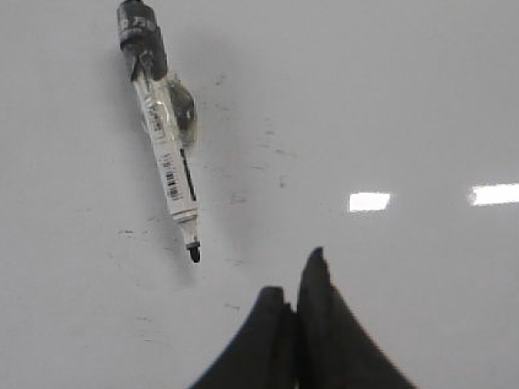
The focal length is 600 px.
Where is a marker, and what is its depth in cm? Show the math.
Pixel: (166, 101)
Edges: (134, 0), (197, 211)
Size in the image = √((197 − 134)² + (211 − 0)²) = 220 px
Physical size ≈ 11.2 cm
Depth = focal length × physical size ÷ size in the image = 600 × 11.2 ÷ 220 = 30.5 cm
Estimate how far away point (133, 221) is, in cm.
33.0
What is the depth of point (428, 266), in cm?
32.5
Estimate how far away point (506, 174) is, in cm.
32.8
